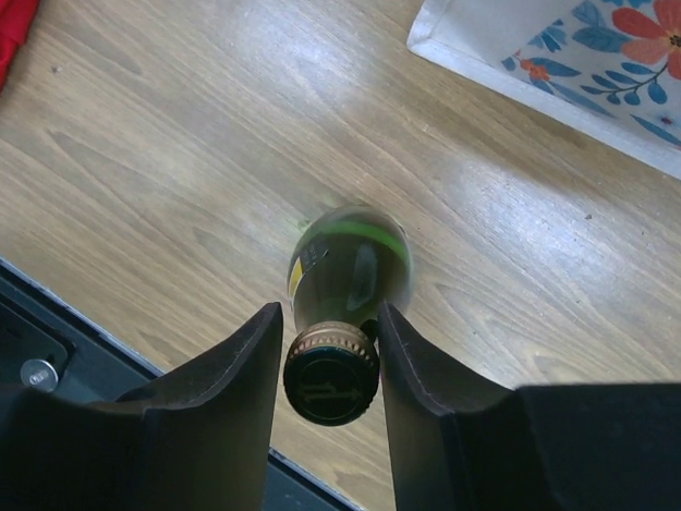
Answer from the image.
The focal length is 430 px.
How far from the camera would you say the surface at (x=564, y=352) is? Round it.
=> 30 centimeters
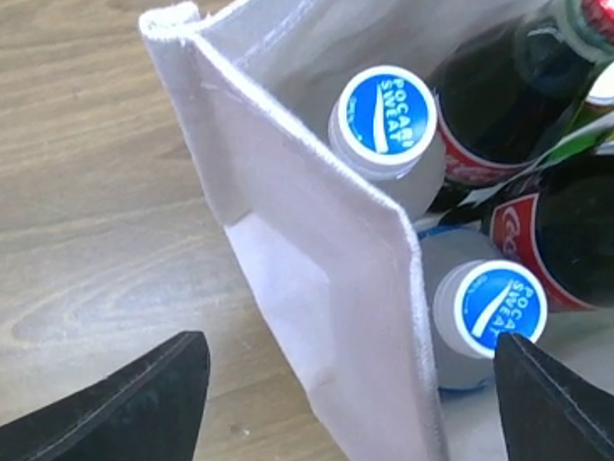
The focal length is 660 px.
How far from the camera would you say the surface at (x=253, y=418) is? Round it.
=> 38 centimeters
